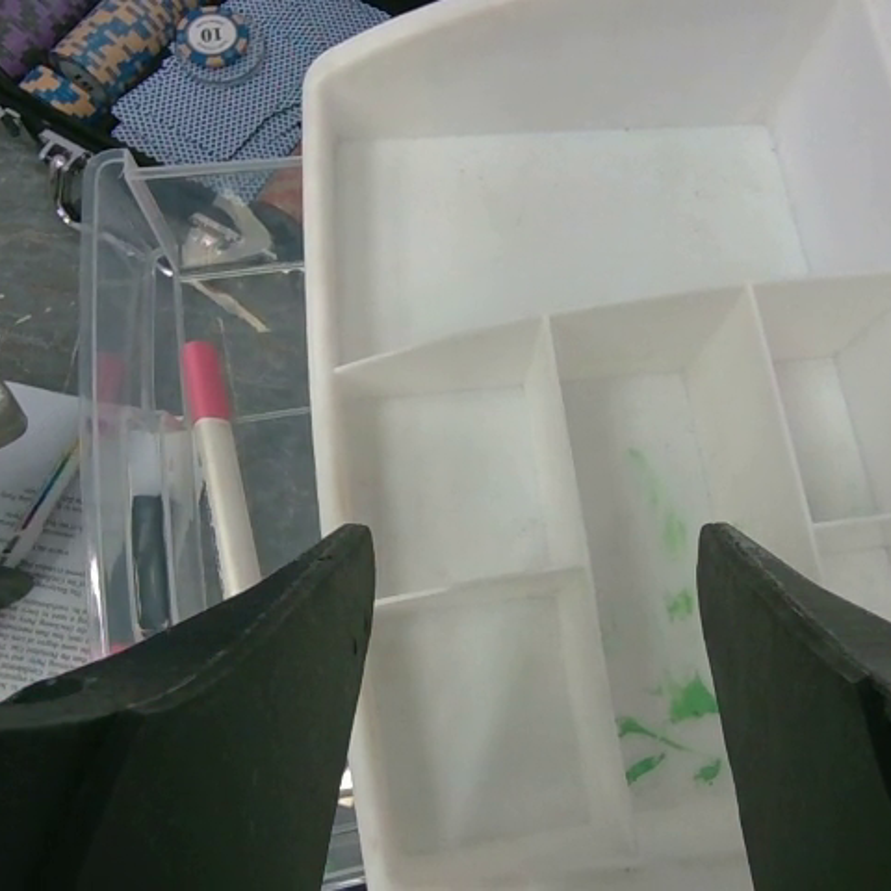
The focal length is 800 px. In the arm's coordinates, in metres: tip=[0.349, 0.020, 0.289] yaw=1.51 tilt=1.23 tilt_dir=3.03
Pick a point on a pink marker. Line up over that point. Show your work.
Pink marker: at (201, 357)
Going straight down, the gripper lands at: (504, 589)
Offset right in the picture ≈ -0.103 m
Offset up in the picture ≈ 0.091 m
Picture right, in the arm's axes = (cos(yaw), sin(yaw)) = (cos(1.51), sin(1.51)) = (0.061, 0.998)
Picture up, in the arm's axes = (-sin(yaw), cos(yaw)) = (-0.998, 0.061)
Move = offset right × picture right + offset up × picture up = -0.103 × (0.061, 0.998) + 0.091 × (-0.998, 0.061) = (-0.097, -0.097) m
Goal = tip + move = (0.349, 0.020) + (-0.097, -0.097) = (0.252, -0.077) m
Length of the move = √((-0.097)² + (-0.097)²) = 0.137 m
Lined up before moving (within 0.02 m)? 0.137 ≥ 0.02, so no
